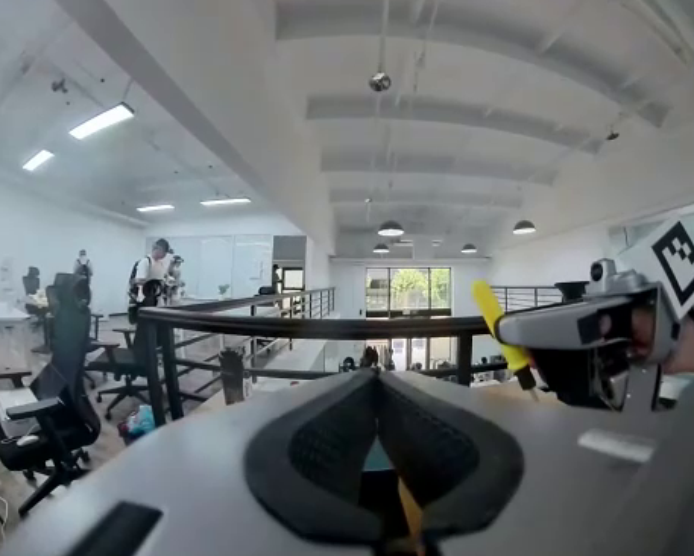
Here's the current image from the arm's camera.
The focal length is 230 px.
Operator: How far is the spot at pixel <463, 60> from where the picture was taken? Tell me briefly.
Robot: 5.9 ft or so.
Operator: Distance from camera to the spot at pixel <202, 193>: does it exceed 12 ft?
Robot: yes
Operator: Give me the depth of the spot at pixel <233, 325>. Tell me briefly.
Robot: Estimated at 3.1 ft.
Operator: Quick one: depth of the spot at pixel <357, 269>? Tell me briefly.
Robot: Close to 22.1 ft.
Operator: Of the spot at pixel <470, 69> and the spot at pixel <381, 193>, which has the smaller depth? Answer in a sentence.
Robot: It looks like the spot at pixel <470, 69> is nearer.
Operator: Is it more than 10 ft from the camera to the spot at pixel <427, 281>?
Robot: yes
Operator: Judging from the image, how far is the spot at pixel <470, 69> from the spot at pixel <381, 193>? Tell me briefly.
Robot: Around 11.3 ft, point to point.
